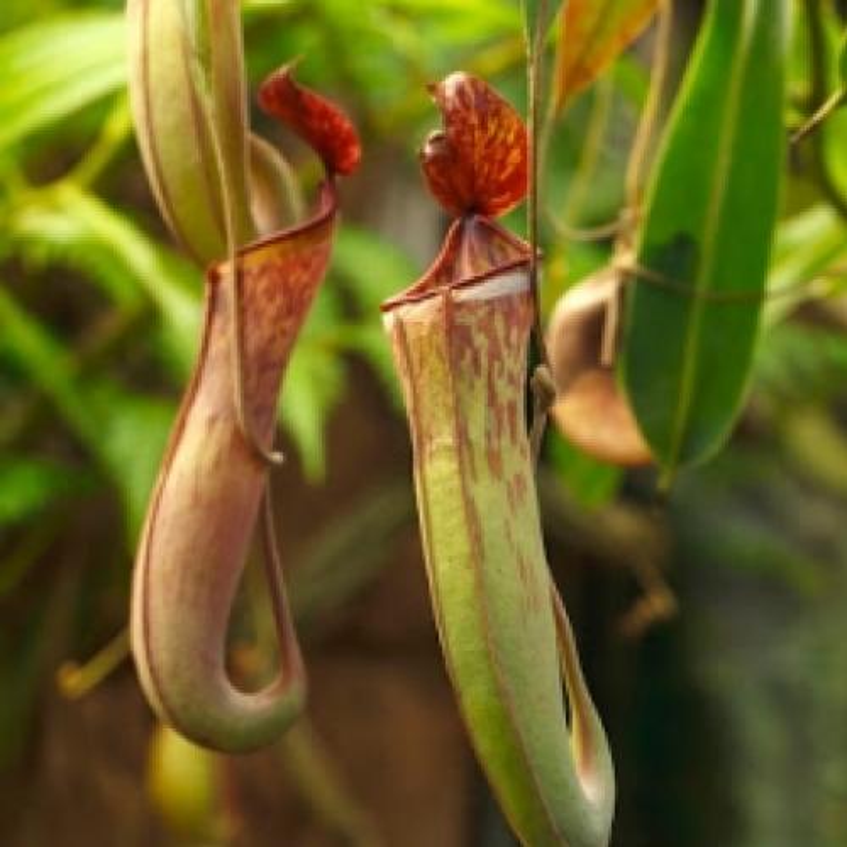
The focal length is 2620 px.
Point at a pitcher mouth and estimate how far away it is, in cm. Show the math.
Location: (470, 263)
Edge pixels: (380, 305), (522, 239)
Size in pixels = √((522 − 380)² + (305 − 239)²) = 157 px
Real size ≈ 3.3 cm
Depth = focal length × real size ÷ size in pixels = 2620 × 3.3 ÷ 157 = 55.1 cm
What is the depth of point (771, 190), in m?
0.68
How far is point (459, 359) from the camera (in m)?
0.54
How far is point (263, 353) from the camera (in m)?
0.59
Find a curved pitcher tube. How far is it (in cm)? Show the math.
Location: (232, 463)
Edge pixels: (187, 732), (288, 71)
Size in pixels = √((288 − 187)² + (732 − 71)²) = 669 px
Real size ≈ 14.9 cm
Depth = focal length × real size ÷ size in pixels = 2620 × 14.9 ÷ 669 = 58.4 cm
